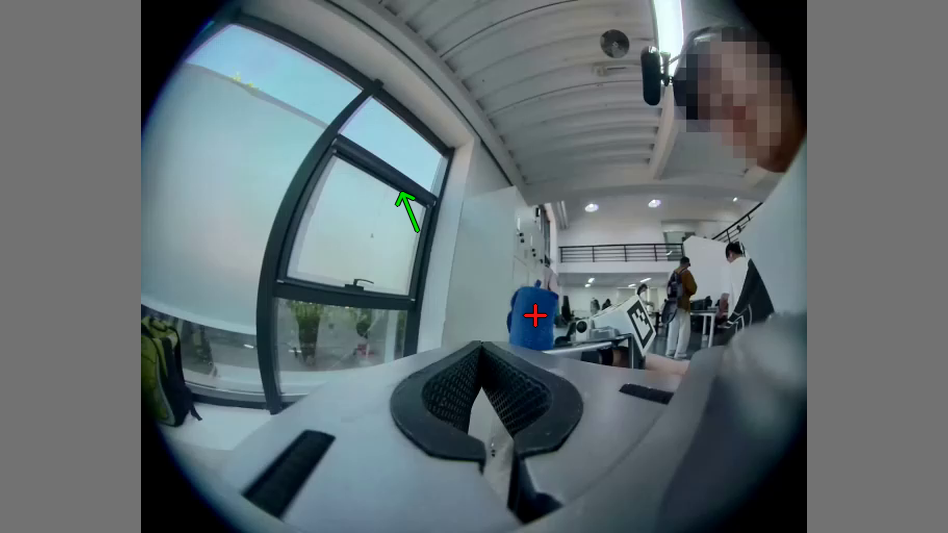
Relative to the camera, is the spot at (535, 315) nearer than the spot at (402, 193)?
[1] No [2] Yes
2
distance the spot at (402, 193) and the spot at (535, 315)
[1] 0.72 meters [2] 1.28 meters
2
